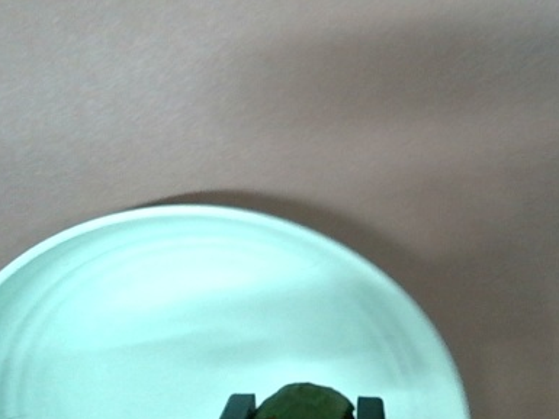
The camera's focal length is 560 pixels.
From the viewpoint of this photo, the pale mint-green plate located at (x=89, y=332) is 22 centimeters away.
The depth of the surface at (x=163, y=152) is 21 centimeters.
The surface at (x=527, y=376) sits 22 centimeters from the camera.
The distance from the camera to the surface at (x=434, y=177) is 20 centimeters.
The distance from the camera to the surface at (x=516, y=77) is 19 centimeters.
